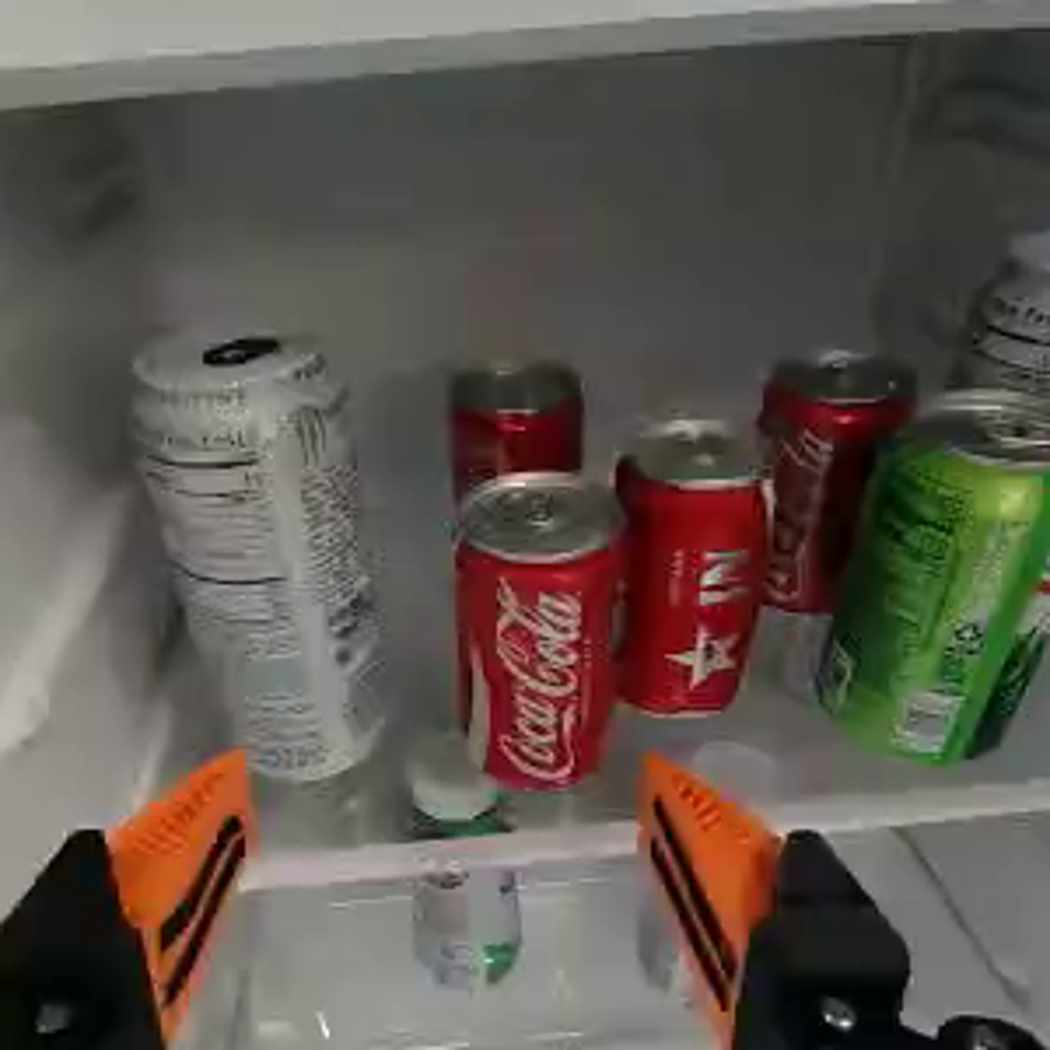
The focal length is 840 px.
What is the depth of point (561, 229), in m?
0.435
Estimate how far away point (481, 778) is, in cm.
34.2
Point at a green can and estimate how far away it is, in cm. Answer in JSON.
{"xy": [992, 491], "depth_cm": 23.8}
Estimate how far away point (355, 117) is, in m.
0.398
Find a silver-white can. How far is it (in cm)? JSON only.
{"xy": [239, 414], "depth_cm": 23.0}
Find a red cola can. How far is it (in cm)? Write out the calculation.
Location: (519, 411)
Edges: (453, 435), (583, 425)
Apparent span = √((583 − 453)² + (435 − 425)²) = 130 px
Physical span ≈ 5.4 cm
Distance from the camera = focal length × physical span ÷ apparent span = 840 × 5.4 ÷ 130 = 34.9 cm
